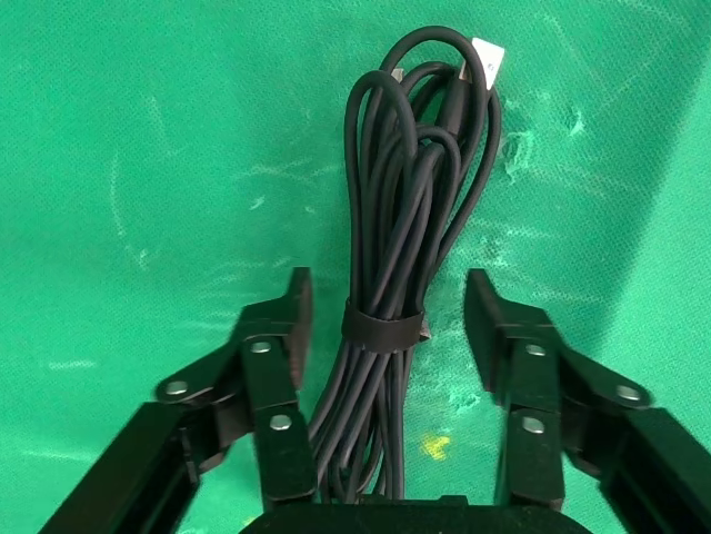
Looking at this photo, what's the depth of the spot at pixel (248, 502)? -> Around 20.9 centimeters.
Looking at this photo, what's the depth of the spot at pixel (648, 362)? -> Around 18.1 centimeters.
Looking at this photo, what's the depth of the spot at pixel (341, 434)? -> Around 17.4 centimeters.
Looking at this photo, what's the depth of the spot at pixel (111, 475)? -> Around 8.2 centimeters.
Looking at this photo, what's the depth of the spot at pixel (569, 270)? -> Around 17.5 centimeters.
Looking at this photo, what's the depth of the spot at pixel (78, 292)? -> Around 19.2 centimeters.
